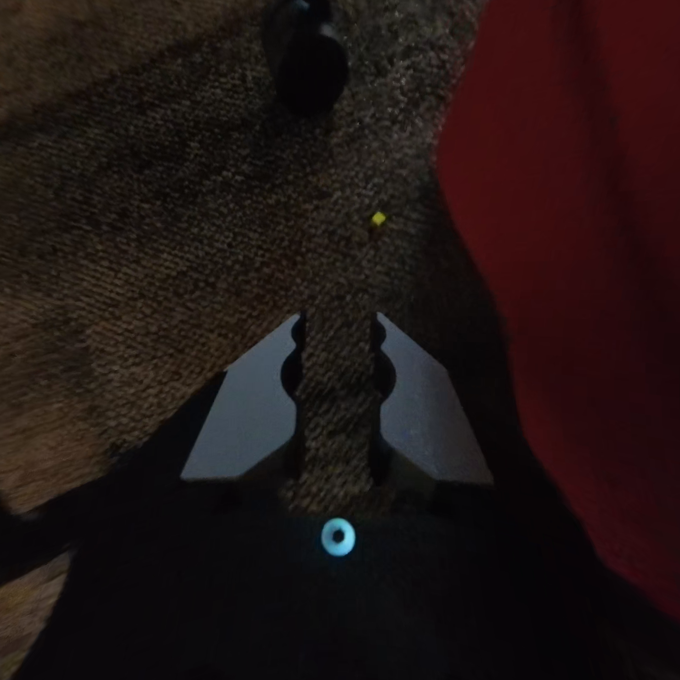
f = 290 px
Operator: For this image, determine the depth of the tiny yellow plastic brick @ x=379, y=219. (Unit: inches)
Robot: 9.2
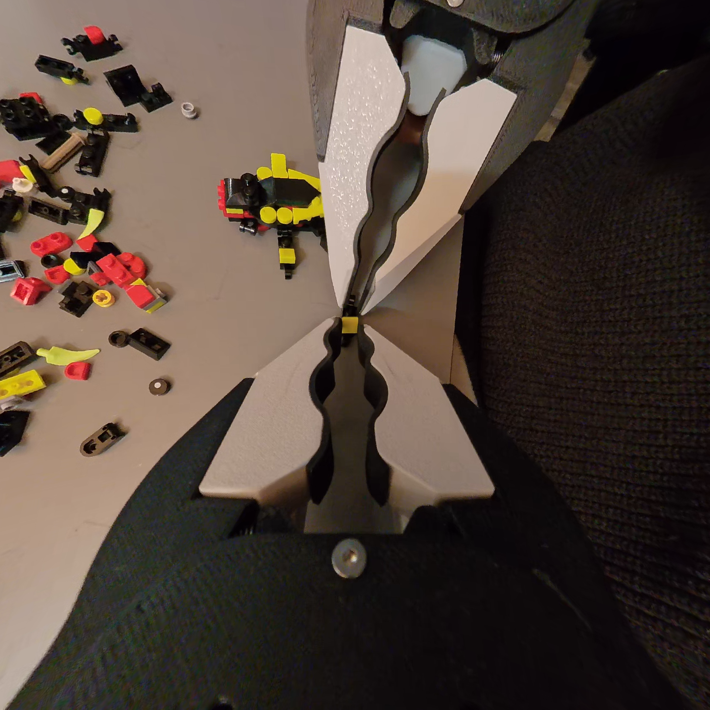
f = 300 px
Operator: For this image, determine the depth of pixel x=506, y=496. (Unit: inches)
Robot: 2.5
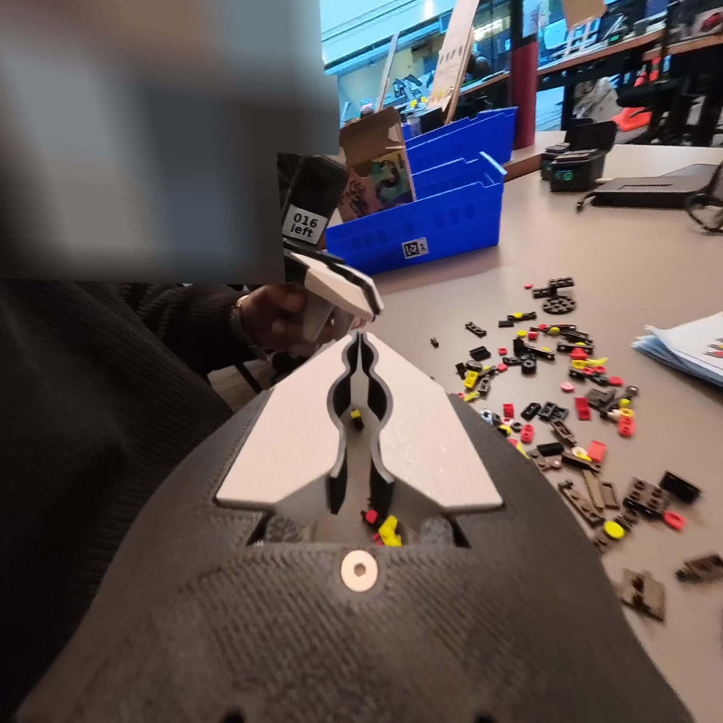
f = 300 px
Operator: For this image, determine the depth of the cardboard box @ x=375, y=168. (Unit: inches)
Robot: 20.4
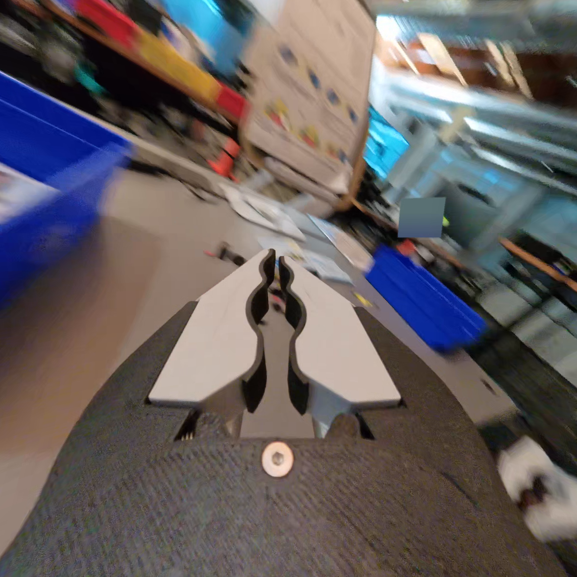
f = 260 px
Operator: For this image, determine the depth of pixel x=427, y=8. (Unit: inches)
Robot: 109.9
